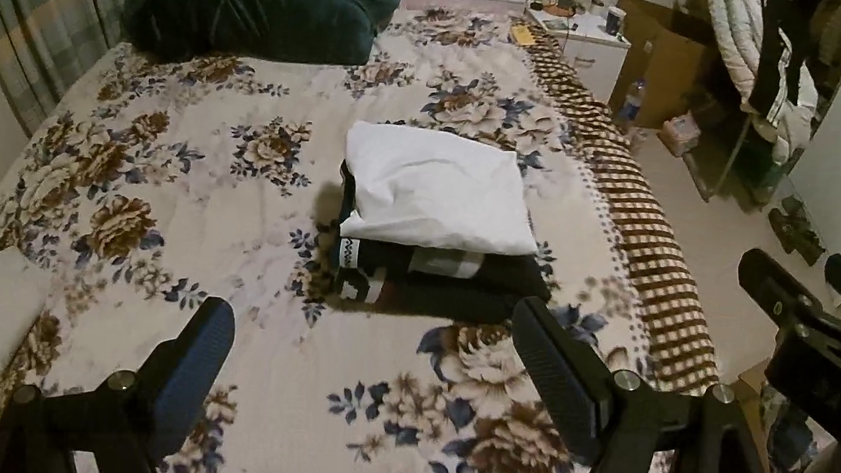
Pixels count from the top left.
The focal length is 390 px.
width check, the white garment at (x=428, y=187) vs 100 millimeters: is it wider
(A) No (B) Yes
Answer: B
From where this photo was taken, how far away is the floral blanket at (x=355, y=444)?
(A) 593 millimeters (B) 402 millimeters
Answer: B
What's the depth of the white garment at (x=428, y=187) in this frame?
(A) 796 millimeters (B) 1348 millimeters (C) 470 millimeters (D) 277 millimeters
Answer: C
